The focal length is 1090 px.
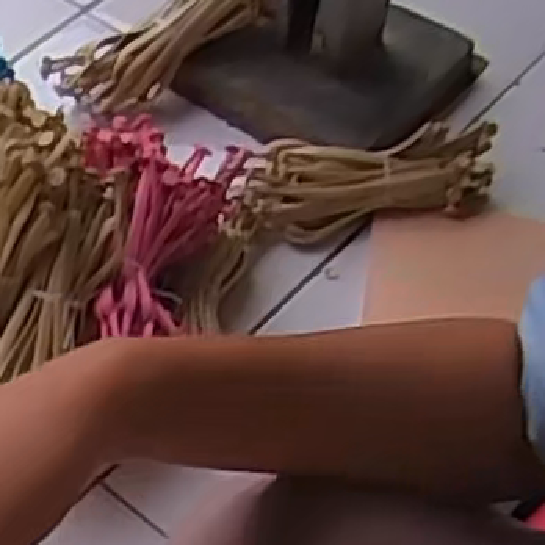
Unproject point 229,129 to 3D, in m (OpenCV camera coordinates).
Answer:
(-0.041, -0.132, 1.040)

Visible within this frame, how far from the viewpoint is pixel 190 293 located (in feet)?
2.86

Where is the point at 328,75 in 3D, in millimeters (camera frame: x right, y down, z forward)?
(48, -175, 1025)

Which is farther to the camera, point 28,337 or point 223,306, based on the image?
point 223,306

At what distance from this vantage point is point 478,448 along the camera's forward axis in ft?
1.26

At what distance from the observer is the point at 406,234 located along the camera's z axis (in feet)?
3.12

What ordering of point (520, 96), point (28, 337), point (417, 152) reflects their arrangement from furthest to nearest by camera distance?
point (520, 96) → point (417, 152) → point (28, 337)

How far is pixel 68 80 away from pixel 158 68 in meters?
0.08

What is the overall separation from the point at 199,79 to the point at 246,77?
0.04 metres

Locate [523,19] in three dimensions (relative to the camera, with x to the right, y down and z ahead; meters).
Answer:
(0.237, -0.238, 1.120)

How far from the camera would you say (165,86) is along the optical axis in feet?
3.39

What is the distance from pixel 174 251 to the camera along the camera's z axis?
85.4 cm

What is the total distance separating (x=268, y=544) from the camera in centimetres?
35.8

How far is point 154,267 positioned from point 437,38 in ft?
1.28

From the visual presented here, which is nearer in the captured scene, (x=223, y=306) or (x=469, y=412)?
(x=469, y=412)

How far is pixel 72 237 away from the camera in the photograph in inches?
30.08

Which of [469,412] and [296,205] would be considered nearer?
[469,412]

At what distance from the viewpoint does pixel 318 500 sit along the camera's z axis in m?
0.37

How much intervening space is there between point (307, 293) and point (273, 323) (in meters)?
0.04

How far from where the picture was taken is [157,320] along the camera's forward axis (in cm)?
78.9

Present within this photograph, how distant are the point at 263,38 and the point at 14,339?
416mm

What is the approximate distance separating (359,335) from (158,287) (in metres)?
0.48

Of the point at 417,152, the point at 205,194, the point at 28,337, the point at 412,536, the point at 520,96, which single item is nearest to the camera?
the point at 412,536
